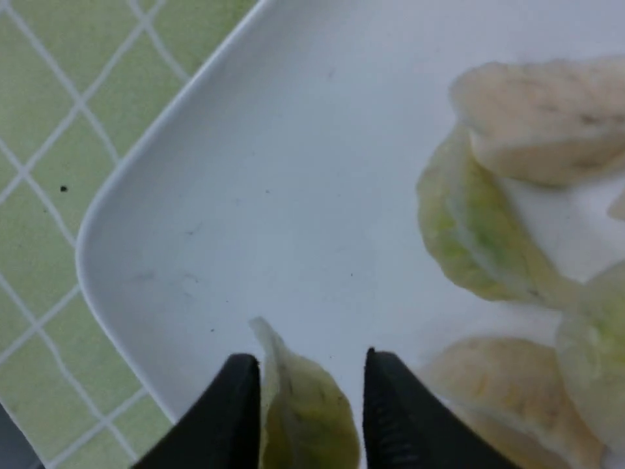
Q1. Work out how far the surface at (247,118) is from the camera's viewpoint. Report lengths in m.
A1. 0.180 m

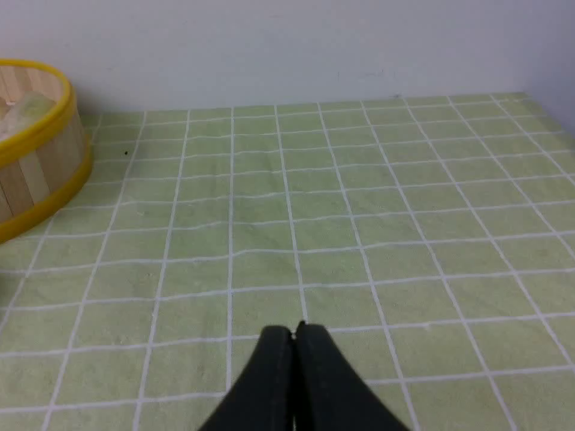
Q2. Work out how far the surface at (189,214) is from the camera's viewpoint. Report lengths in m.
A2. 0.420 m

